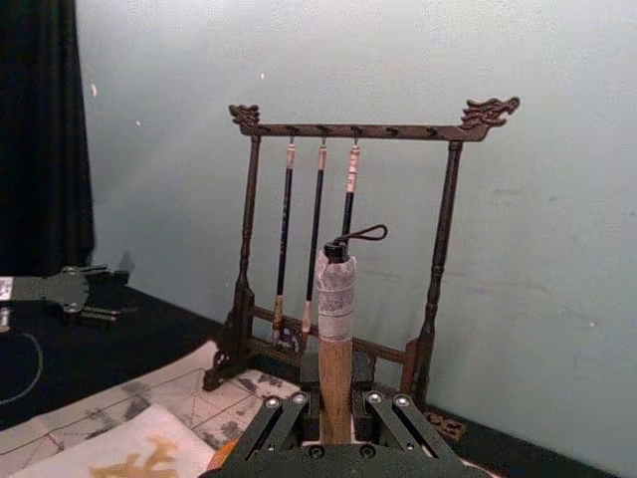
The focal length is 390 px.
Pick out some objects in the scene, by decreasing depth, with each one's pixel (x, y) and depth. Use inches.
1. black curtain: [46, 212], 36.5 in
2. dark wooden brush rack: [238, 350], 20.9 in
3. white grid mat: [220, 416], 17.9 in
4. white paper sheet: [154, 440], 15.7 in
5. orange object: [216, 462], 14.1 in

